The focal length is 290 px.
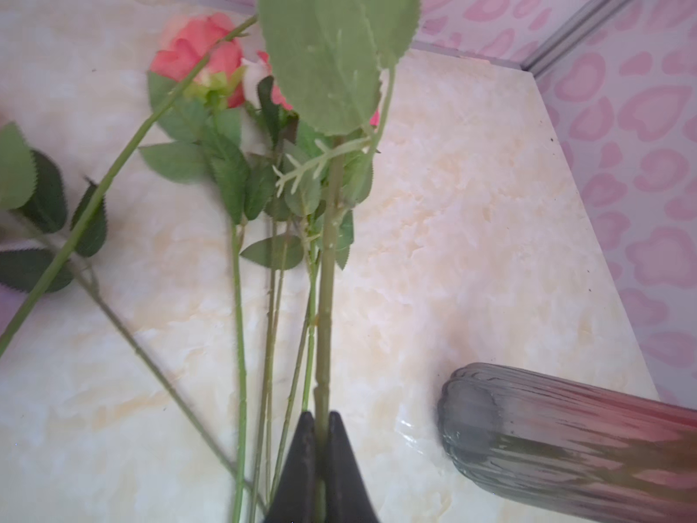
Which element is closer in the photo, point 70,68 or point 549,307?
point 70,68

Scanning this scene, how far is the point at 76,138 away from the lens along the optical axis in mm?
208

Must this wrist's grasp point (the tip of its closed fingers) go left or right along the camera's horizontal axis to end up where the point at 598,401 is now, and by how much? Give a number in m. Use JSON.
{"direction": "right", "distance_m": 0.175}

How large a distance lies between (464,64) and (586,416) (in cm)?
47.4

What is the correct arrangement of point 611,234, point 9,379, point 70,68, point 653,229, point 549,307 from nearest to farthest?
point 9,379, point 70,68, point 549,307, point 653,229, point 611,234

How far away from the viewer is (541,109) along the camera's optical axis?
556mm

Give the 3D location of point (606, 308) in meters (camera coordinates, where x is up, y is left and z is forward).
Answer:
(-0.066, -0.384, 0.486)

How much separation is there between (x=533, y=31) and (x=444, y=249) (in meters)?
0.443

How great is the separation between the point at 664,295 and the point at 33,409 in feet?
2.551

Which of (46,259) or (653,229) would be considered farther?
(653,229)

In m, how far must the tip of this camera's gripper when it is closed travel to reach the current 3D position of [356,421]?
0.185

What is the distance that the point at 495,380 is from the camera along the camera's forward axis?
268 millimetres

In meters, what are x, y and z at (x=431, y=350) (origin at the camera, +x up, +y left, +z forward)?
(-0.087, -0.084, 0.316)

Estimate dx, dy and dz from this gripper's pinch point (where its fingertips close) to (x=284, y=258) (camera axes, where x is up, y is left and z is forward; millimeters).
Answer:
(53, 44, 147)

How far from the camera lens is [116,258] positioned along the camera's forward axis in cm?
20.2

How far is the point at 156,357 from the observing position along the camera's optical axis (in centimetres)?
20.0

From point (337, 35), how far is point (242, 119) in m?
0.239

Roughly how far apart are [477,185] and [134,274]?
0.412 m

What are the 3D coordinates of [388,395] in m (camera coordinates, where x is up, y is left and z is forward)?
(-0.117, -0.036, 0.281)

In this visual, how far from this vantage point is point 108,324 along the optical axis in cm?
19.1

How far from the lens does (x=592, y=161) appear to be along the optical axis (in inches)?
22.35

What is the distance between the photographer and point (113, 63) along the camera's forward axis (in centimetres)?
23.5

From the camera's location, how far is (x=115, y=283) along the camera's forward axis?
0.651 ft

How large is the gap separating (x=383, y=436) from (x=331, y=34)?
28.1 centimetres

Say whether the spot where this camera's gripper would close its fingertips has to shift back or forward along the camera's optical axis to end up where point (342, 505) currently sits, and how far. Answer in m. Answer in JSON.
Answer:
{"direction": "back", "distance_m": 0.034}

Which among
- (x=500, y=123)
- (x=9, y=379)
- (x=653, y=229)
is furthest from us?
(x=653, y=229)

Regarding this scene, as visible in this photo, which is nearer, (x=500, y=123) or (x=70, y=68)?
(x=70, y=68)
